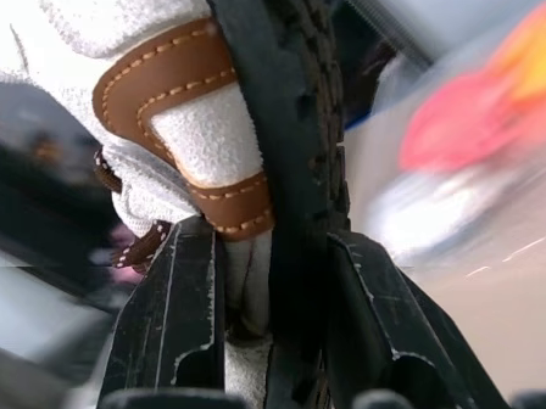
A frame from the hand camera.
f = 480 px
Q1. How far off is the point at <254, 158> from whoever took this picture? Reply in plain English.
A1. Its depth is about 7 centimeters.

Q2. Report the depth difference of the point at <291, 384> with respect to the point at <109, 54>. Reply in plain English.
A2. 3 centimeters, approximately.

Q3. The point at <121, 201> farther than the point at <368, 293> by? Reply in plain English.
A3. My estimate is 3 centimeters.

Q4. Is the separation between the point at <390, 360> and the camera under 4.5 centimeters?
A4. No.

Q5. Say the depth of the point at <222, 95>. Reply in plain English.
A5. 7 centimeters or so.

Q6. Say how far the point at <368, 293> is from the point at <109, 54>. Reply in plain English.
A6. My estimate is 5 centimeters.

Q7. For the log: distance between the point at <390, 360> and the point at <254, 158>? Reply in plain English.
A7. My estimate is 3 centimeters.

